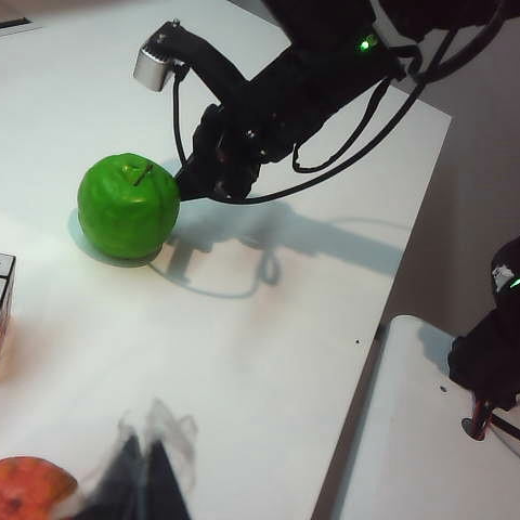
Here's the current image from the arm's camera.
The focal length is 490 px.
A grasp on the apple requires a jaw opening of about 0.078 metres.
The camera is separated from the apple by 0.356 metres.
